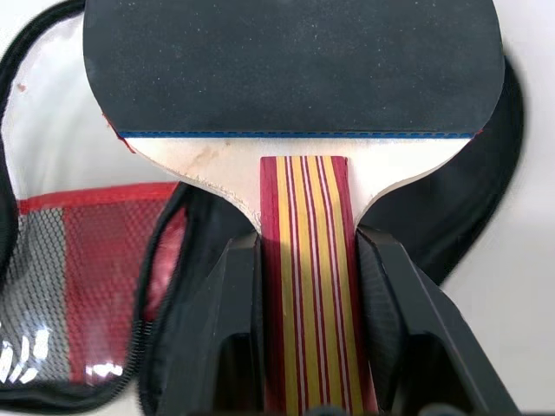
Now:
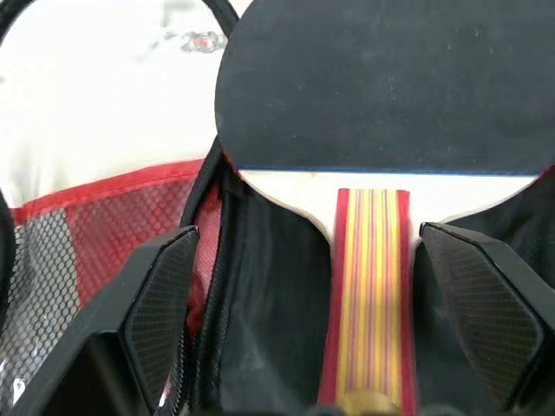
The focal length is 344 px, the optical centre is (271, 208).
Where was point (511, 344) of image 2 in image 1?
on the gripper
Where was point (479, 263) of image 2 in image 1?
on the gripper
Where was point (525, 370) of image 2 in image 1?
on the gripper
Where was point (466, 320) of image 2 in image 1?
on the gripper
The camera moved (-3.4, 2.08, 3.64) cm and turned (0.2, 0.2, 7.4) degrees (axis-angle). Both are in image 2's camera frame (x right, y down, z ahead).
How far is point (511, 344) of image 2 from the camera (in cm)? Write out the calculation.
In image 1: it moves with the camera, so can't triangulate
Depth by eye: about 6.8 cm
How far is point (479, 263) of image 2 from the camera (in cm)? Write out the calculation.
In image 1: it moves with the camera, so can't triangulate
Depth by eye: about 7.8 cm
